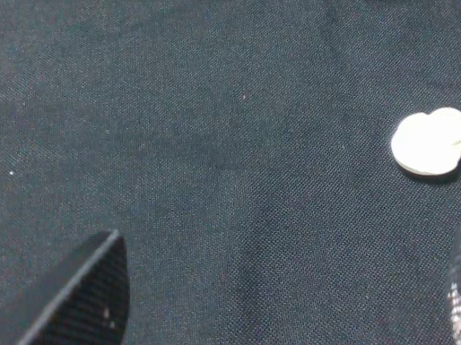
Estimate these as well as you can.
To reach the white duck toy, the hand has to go right.
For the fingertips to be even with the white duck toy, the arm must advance 22.1 cm.
